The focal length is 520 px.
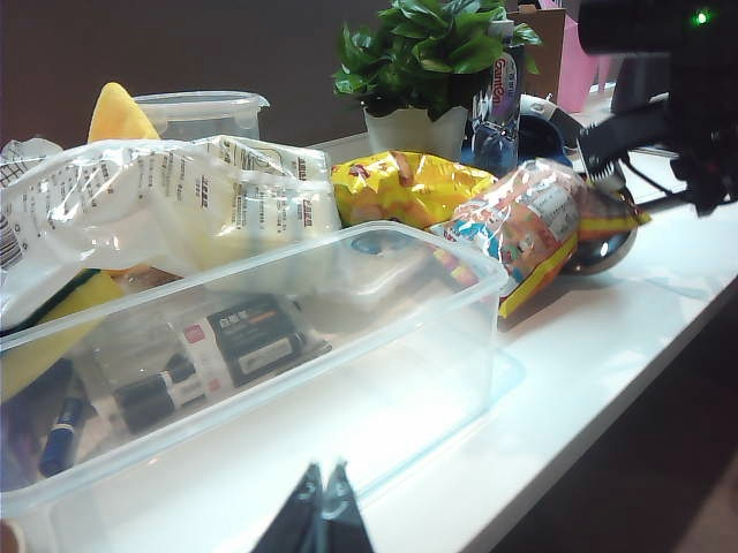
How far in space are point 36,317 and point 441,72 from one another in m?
0.489

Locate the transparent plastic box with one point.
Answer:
(438,347)

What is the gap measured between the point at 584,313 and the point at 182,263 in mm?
335

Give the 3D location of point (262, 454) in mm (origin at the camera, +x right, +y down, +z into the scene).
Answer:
(-74, 112, 332)

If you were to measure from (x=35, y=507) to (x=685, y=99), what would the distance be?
1.512ft

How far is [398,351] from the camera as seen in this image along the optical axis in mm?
420

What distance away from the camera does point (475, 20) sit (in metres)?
0.626

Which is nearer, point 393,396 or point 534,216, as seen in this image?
point 393,396

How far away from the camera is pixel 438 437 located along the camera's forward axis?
0.337 m

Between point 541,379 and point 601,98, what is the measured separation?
1.320m

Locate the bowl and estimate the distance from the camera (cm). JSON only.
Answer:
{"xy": [602, 251], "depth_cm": 47.6}

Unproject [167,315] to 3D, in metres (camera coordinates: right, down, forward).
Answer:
(-0.138, 0.024, 0.345)

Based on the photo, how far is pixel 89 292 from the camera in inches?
13.60

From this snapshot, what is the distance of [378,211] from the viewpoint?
49.0 cm

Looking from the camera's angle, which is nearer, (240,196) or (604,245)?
(240,196)

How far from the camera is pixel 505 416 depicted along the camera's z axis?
351 millimetres

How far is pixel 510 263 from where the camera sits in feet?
1.348

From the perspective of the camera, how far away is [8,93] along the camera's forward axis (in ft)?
2.031

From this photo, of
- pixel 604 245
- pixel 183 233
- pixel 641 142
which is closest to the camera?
pixel 183 233
